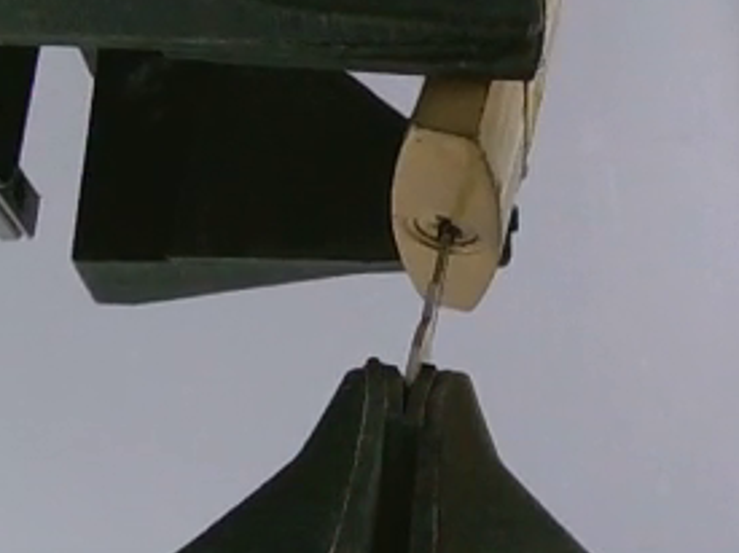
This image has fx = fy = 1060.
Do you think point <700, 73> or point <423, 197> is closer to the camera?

point <423, 197>

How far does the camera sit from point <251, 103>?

20.1 centimetres

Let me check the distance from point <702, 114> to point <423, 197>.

58.9 centimetres

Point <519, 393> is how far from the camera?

75.3 centimetres

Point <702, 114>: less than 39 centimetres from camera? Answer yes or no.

no

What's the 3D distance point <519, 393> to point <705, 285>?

15.2 centimetres

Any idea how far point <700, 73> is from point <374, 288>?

26.0 centimetres

